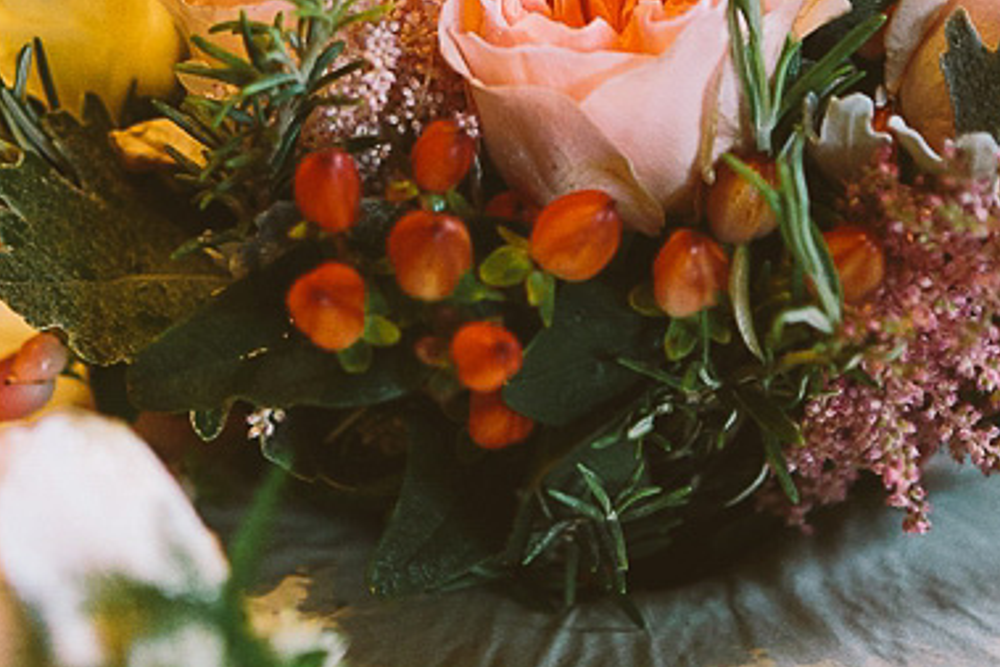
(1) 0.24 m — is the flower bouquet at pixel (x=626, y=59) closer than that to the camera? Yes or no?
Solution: No
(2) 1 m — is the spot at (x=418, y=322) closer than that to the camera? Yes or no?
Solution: Yes
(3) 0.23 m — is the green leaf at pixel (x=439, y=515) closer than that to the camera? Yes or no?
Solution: No
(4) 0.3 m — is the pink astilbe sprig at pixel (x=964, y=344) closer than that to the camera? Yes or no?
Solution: No
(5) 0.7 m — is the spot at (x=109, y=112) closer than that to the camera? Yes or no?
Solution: Yes
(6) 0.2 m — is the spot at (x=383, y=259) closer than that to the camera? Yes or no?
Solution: No
